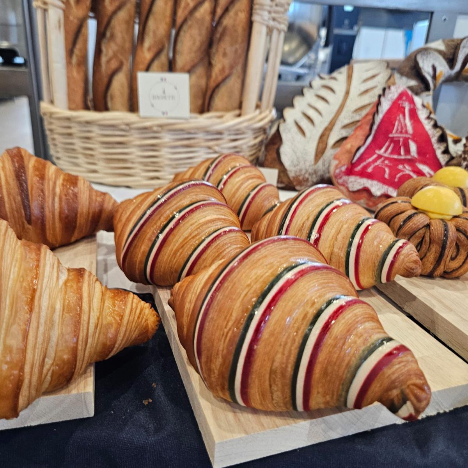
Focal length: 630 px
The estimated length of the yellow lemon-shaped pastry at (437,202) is 5.5 cm.
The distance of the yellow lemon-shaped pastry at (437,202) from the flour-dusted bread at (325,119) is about 28.9 cm.
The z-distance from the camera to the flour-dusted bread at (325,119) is 93.1 cm.
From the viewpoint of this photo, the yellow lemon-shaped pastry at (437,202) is 68.9 cm away.
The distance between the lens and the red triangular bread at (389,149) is 87.2 cm.
